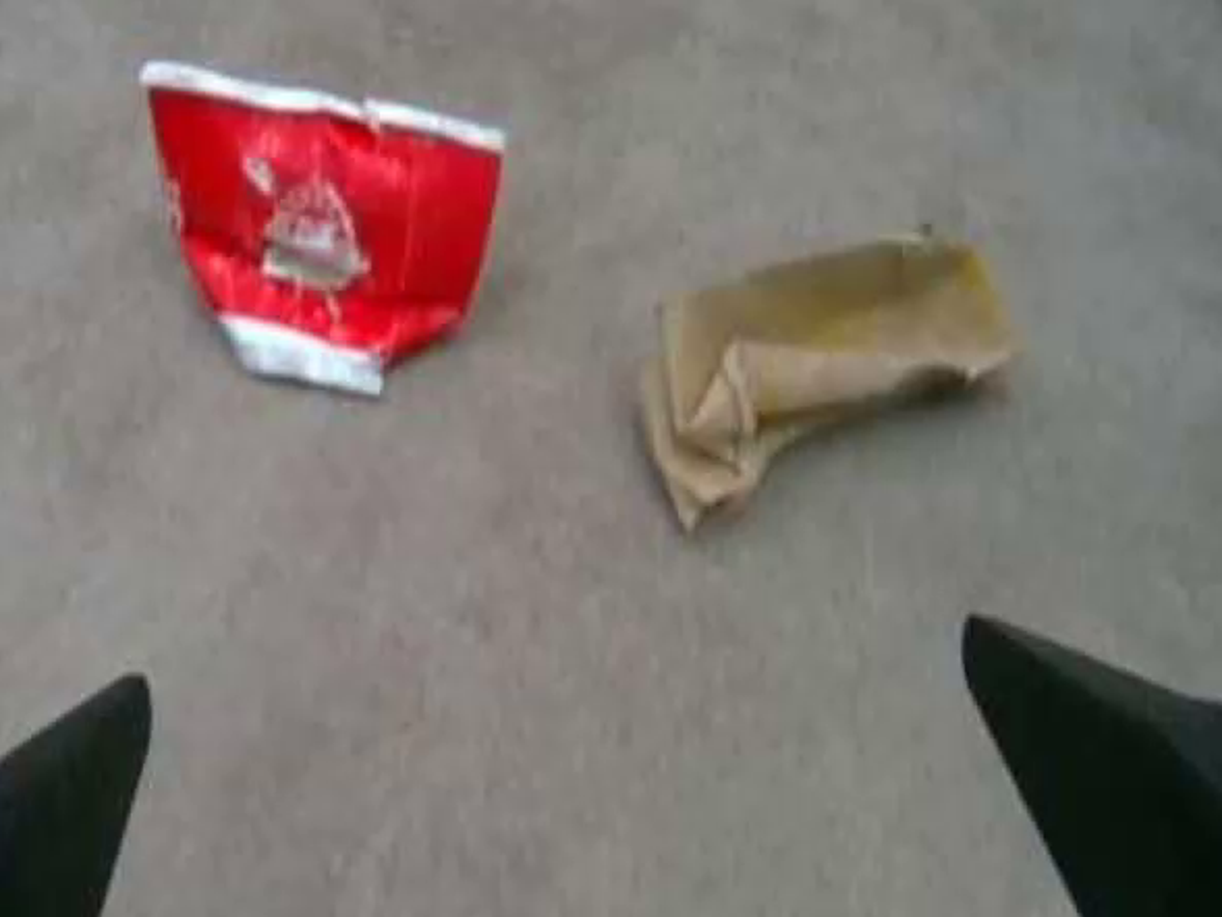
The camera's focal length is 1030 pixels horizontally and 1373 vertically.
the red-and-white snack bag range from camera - 46.4 cm.
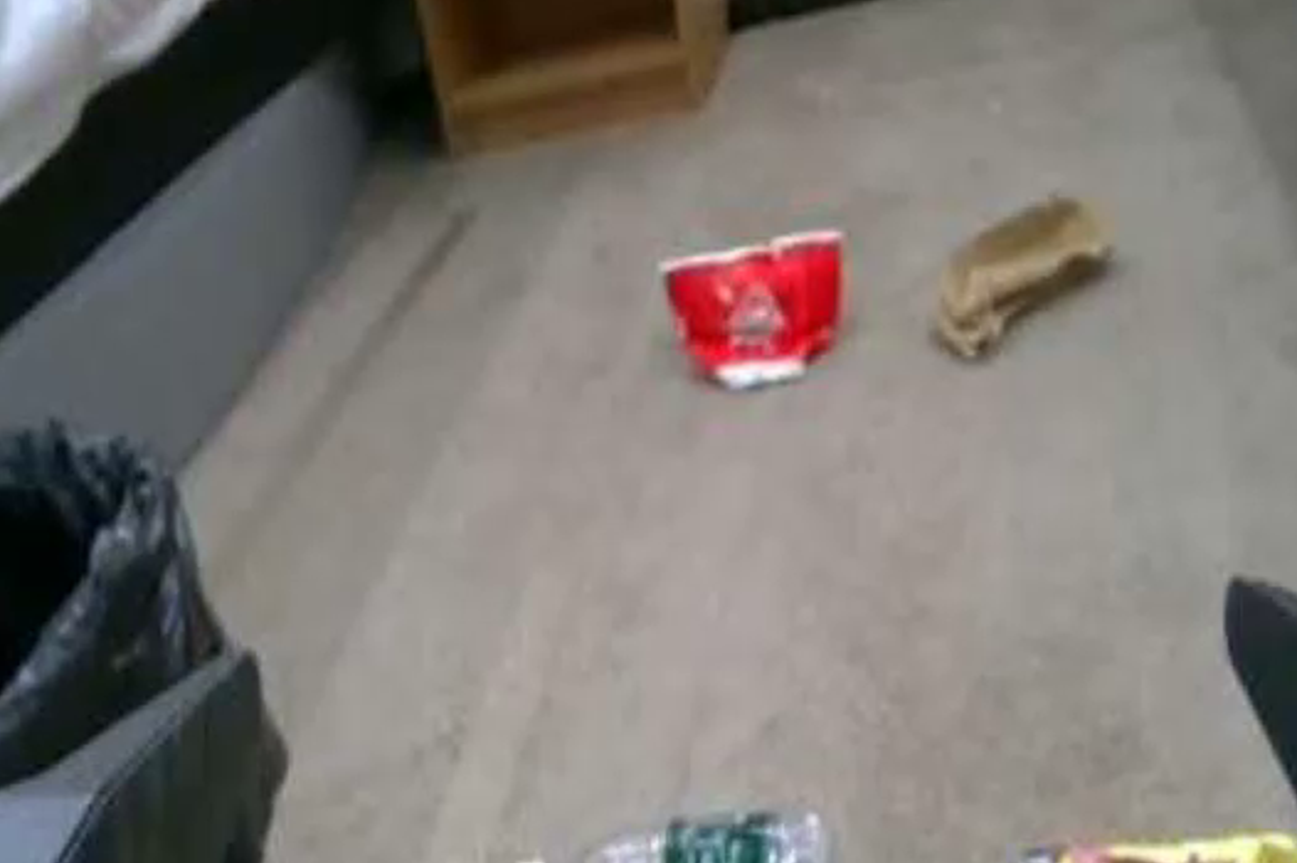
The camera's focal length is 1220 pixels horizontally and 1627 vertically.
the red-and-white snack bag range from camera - 111.3 cm.
